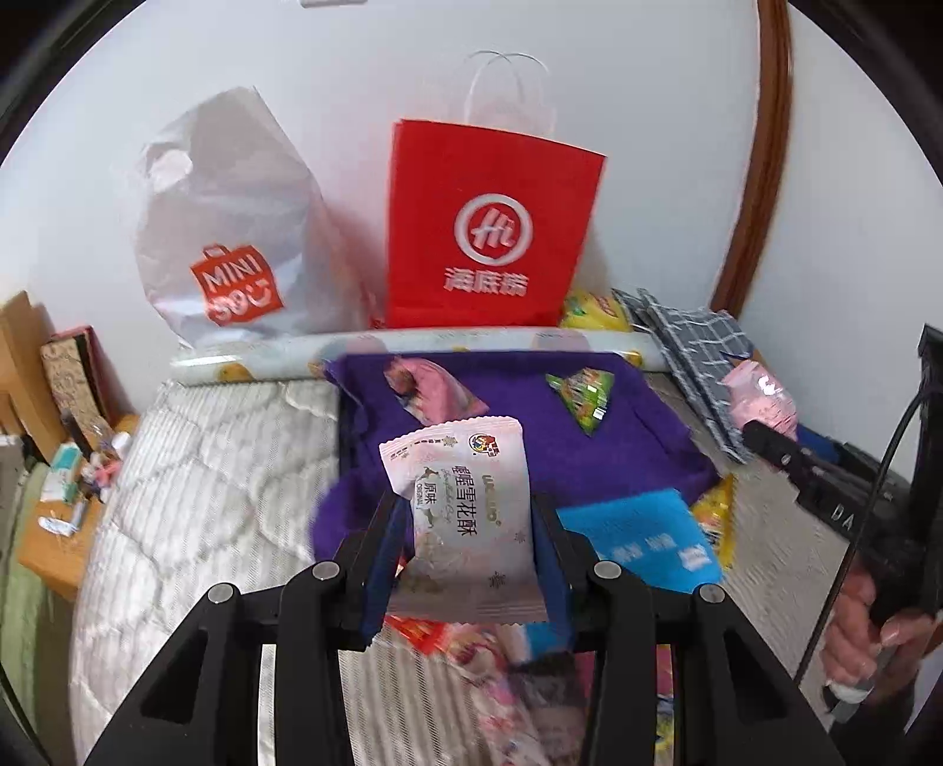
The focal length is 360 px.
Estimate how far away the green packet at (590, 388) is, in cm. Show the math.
Real size ≈ 5.9 cm
Opposite edges: (566, 406), (612, 373)
Size in pixels = sqrt((612 - 566)^2 + (406 - 373)^2) = 57 px
Distance = focal length * real size / size in pixels = 360 * 5.9 / 57 = 37.3 cm
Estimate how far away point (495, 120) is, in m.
0.373
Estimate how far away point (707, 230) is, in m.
0.533
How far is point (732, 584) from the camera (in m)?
0.231
